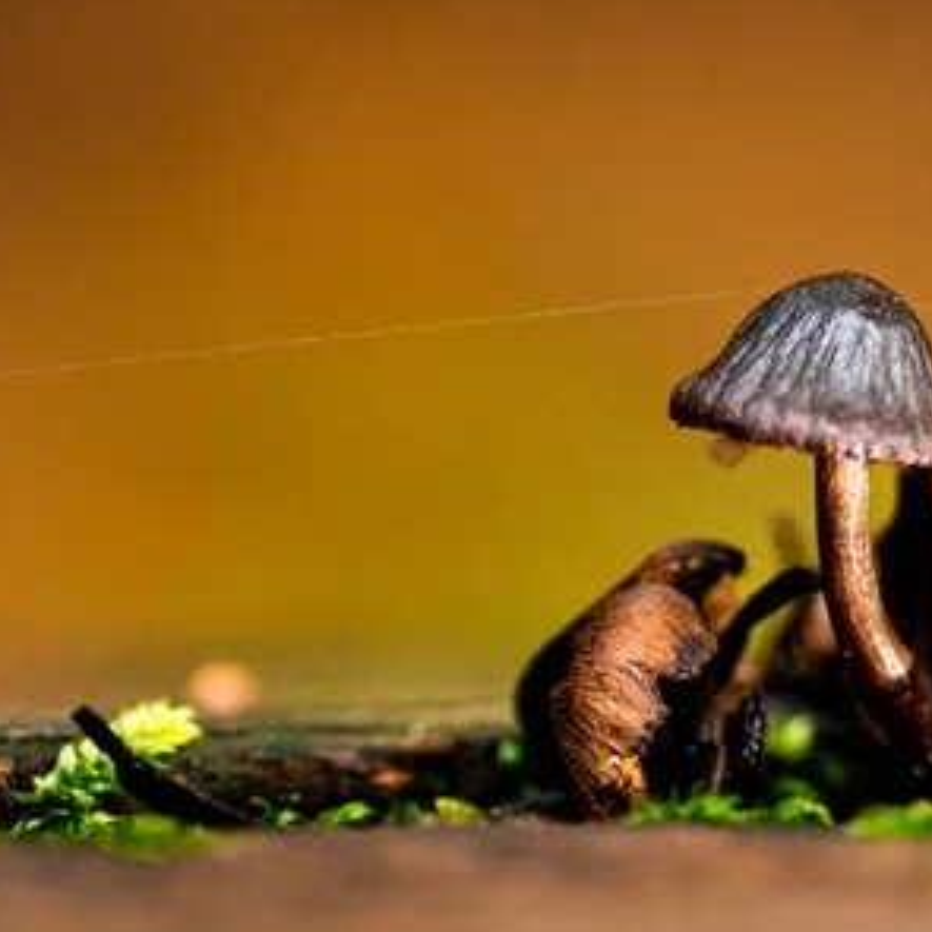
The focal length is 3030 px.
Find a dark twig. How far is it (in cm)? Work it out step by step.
Position in the image: (156, 781)
Opposite edges: (74, 725), (254, 826)
Size in the image = √((254 − 74)² + (826 − 725)²) = 206 px
Physical size ≈ 1.2 cm
Depth = focal length × physical size ÷ size in the image = 3030 × 1.2 ÷ 206 = 17.7 cm
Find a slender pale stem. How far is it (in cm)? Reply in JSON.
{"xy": [873, 623], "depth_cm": 18.3}
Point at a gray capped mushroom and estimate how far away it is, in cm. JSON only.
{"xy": [848, 424], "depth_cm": 17.2}
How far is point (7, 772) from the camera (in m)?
0.176
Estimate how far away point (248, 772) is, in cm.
18.4
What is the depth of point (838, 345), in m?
0.174
